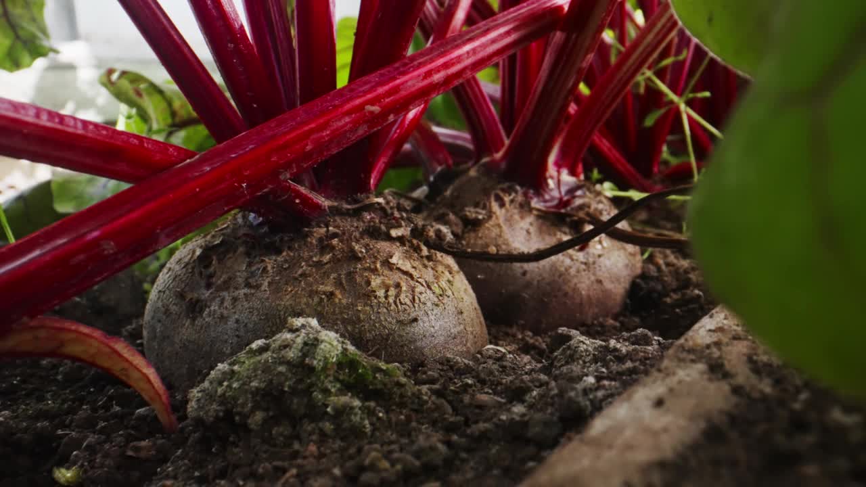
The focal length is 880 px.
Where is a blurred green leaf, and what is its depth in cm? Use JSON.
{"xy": [156, 110], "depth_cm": 35.0}
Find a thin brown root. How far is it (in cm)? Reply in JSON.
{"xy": [570, 242], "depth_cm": 20.7}
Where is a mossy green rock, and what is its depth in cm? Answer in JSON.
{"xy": [299, 385], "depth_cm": 18.3}
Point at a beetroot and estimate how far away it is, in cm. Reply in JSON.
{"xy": [530, 232], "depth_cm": 27.9}
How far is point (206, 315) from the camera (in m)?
0.22
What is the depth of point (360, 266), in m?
0.22
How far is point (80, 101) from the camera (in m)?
0.49
